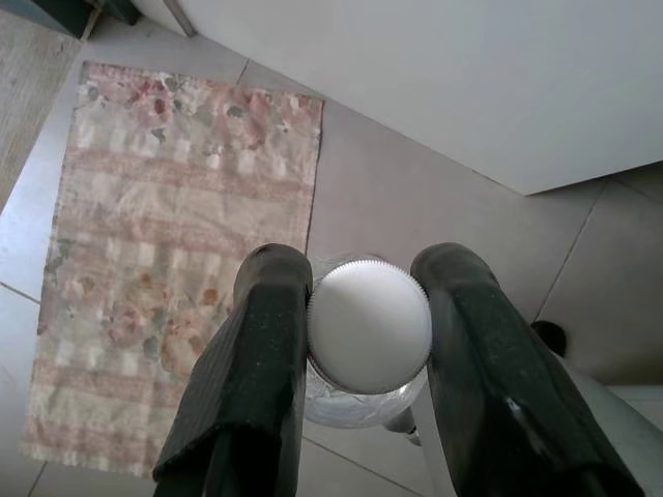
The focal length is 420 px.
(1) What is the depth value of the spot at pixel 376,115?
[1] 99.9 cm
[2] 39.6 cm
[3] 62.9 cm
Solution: 3
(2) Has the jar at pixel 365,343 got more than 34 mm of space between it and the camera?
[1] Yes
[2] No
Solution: 1
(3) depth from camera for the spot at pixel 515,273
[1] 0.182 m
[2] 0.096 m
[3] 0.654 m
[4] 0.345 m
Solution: 3
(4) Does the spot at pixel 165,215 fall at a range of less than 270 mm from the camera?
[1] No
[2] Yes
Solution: 1
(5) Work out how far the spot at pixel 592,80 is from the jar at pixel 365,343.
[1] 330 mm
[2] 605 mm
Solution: 1
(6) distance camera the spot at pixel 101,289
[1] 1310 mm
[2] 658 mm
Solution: 2
